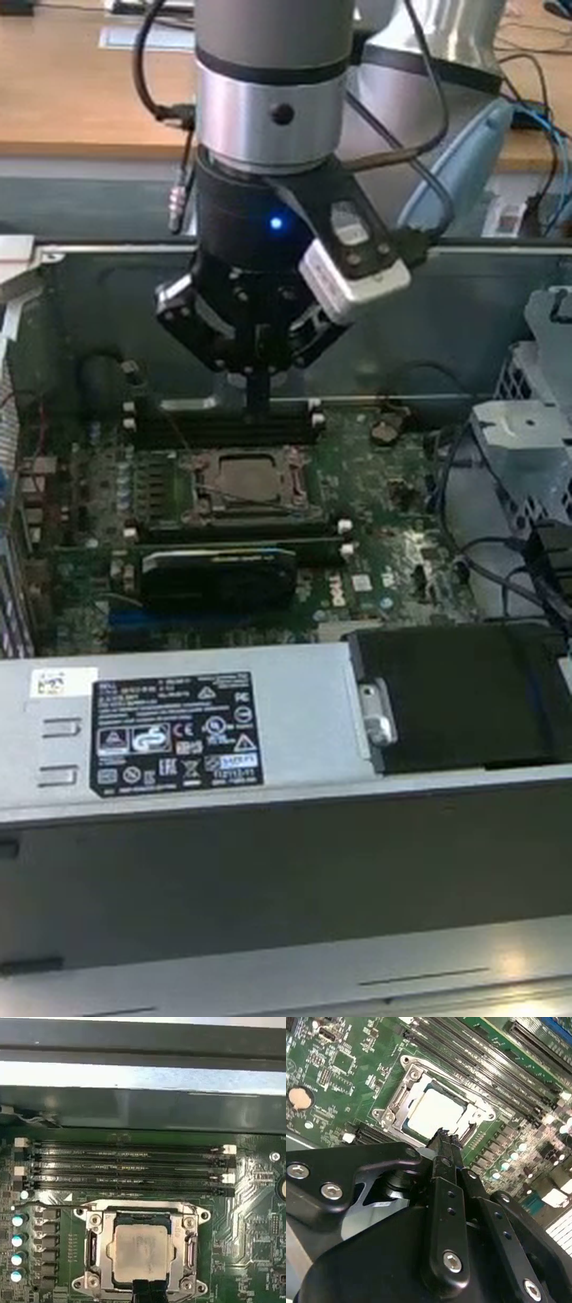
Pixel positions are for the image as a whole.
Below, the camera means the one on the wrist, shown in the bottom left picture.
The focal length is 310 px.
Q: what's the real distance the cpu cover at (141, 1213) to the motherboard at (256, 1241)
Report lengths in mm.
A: approx. 91 millimeters
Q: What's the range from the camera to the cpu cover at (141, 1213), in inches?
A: approx. 9.1 inches
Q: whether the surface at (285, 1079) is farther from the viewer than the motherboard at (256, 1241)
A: nope
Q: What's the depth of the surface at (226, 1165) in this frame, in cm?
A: approx. 22.5 centimeters
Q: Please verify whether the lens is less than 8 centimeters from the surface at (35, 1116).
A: nope
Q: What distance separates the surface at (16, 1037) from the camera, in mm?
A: approx. 86 millimeters
